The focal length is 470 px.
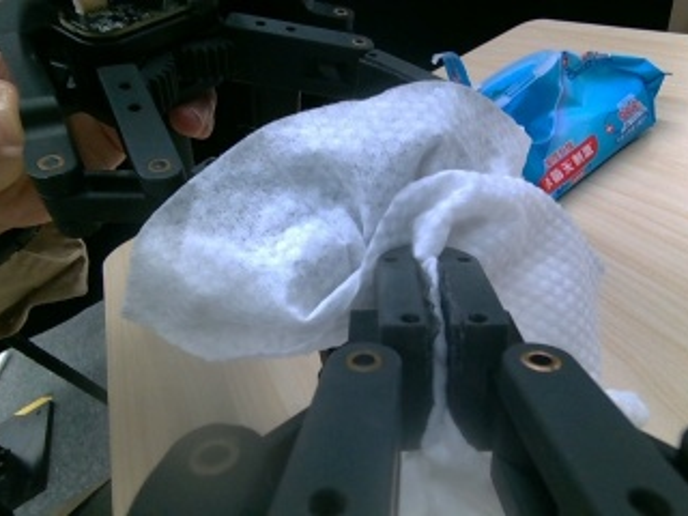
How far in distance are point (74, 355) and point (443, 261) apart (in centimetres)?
178.2

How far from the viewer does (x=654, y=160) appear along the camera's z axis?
1.030ft

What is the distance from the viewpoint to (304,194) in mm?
107

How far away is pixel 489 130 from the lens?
0.133m

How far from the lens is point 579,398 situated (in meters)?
0.059

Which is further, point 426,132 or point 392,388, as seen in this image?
point 426,132

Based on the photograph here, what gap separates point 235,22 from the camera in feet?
0.503

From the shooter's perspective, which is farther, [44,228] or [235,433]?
[44,228]

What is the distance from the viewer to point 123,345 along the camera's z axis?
15.08 inches

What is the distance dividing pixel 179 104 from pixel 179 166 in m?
0.062

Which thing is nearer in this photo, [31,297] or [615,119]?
[31,297]

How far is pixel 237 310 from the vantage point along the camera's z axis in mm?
98

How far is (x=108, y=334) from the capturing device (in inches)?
15.77

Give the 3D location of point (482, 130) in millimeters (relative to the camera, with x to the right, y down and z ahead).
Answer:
(40, -37, 131)

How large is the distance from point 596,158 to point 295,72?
0.816ft

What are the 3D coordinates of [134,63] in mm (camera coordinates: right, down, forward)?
(-59, -55, 137)

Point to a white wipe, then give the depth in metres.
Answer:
(336, 235), 0.108 metres

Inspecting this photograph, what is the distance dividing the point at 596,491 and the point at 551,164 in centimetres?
30.0
